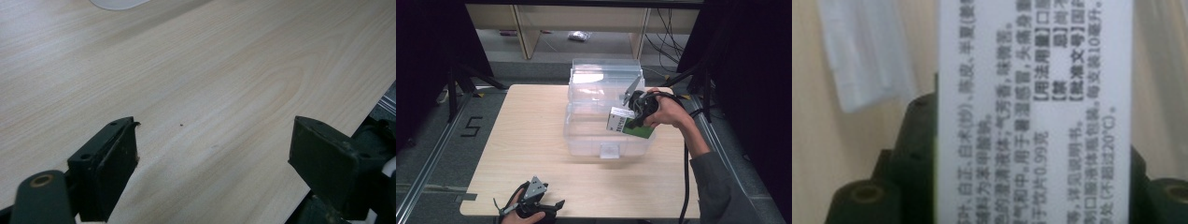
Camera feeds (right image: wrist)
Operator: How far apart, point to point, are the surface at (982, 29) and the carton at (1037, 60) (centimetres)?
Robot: 1.0 cm
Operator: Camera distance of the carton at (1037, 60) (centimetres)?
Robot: 6.6 cm
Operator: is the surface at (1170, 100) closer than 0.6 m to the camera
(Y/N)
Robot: Y
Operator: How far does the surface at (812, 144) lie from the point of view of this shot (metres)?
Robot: 0.263 m
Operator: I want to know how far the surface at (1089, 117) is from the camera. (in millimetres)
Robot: 68 mm
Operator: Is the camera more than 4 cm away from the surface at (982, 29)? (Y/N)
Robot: Y
